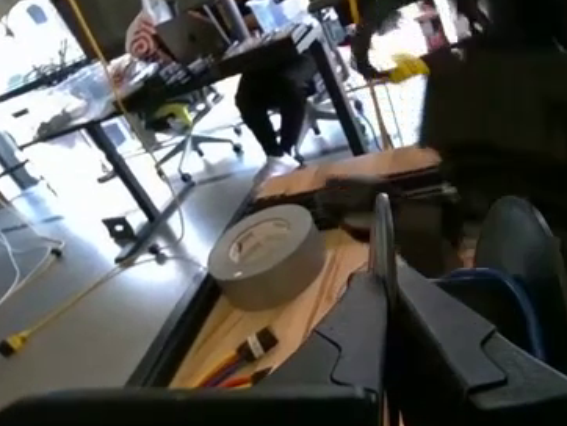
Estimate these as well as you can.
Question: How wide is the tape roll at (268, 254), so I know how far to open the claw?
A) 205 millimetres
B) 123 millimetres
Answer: B

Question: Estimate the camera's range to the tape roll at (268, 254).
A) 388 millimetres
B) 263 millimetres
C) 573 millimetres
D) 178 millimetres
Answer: C

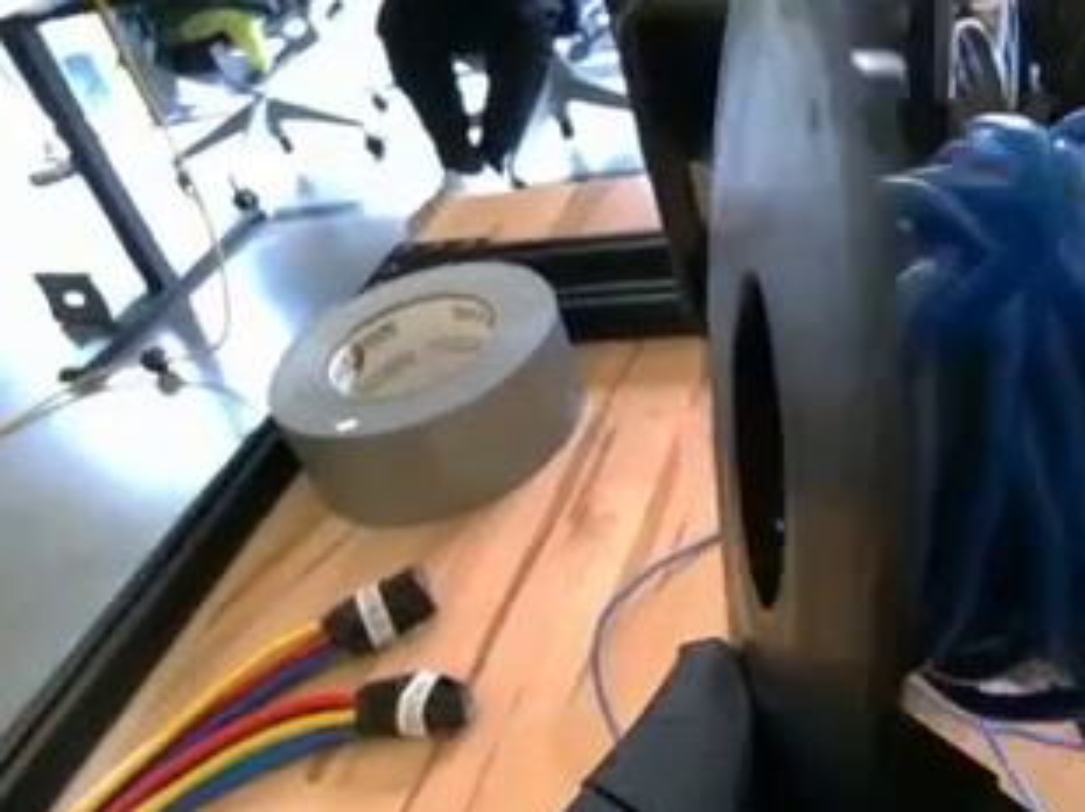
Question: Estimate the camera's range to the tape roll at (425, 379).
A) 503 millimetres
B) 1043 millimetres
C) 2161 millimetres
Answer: A

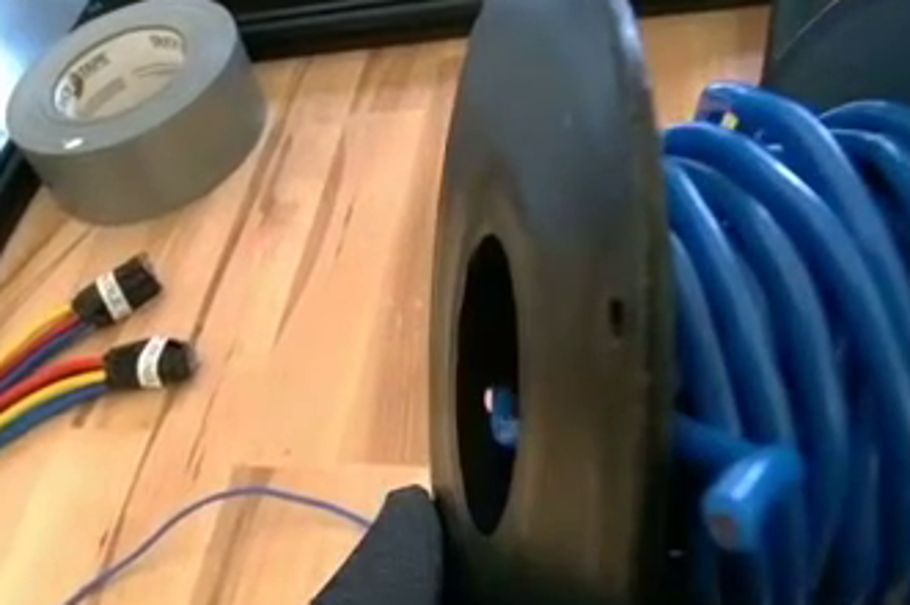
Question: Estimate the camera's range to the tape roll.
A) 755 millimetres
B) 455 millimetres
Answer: B

